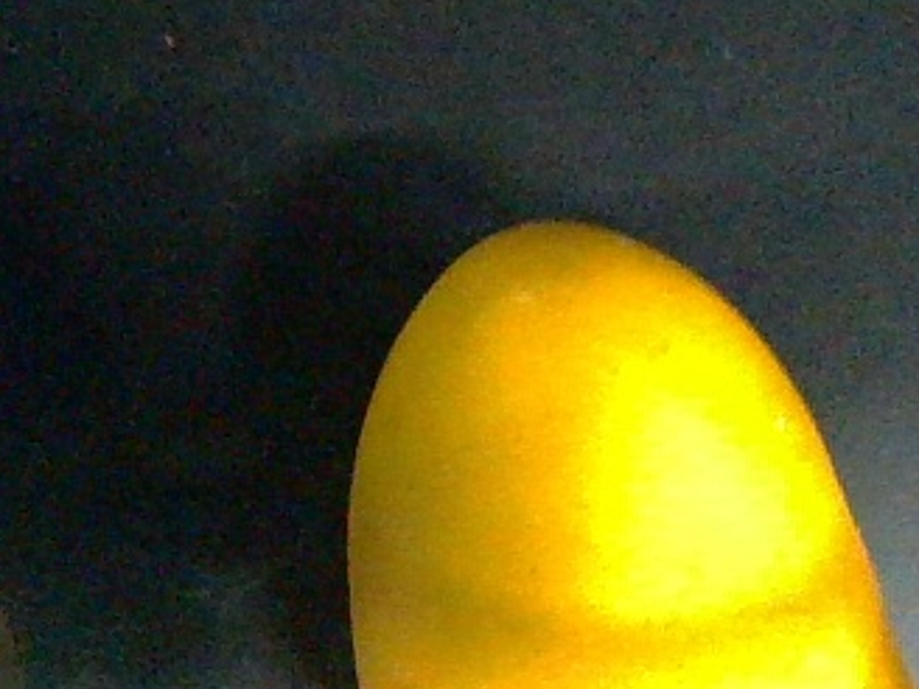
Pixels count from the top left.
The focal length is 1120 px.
- What is the lateral distance, with direction, from the gripper tips to the mango near [645, 653] (cm)? Digits only. Positive means left.
= -1.7
- Tell me how far into the scene the mango near [645, 653] sits, measured from the camera. Answer in cm. Digits only.
= 9.7
